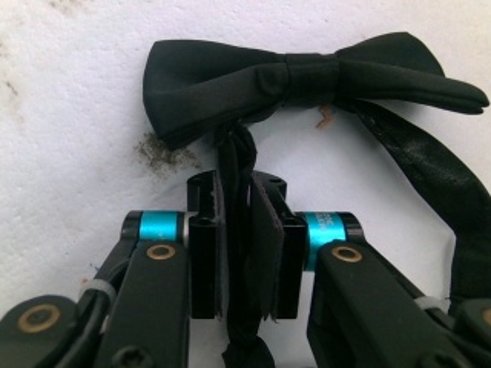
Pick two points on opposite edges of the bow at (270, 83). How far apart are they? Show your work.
Physical span: about 10.0 cm
Edges: (142, 98), (438, 64)
Span in pixels = sqrt((438 - 142)^2 + (98 - 64)^2) = 298 px
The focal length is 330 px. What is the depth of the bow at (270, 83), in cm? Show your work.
Distance = focal length * physical span / span in pixels = 330 * 10.0 / 298 = 11.1 cm
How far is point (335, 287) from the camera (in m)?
0.062
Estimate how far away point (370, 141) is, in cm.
11.7
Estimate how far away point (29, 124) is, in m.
0.121
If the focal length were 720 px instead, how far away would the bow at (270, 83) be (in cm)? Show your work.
Distance = focal length * physical span / span in pixels = 720 * 10.0 / 298 = 24.2 cm
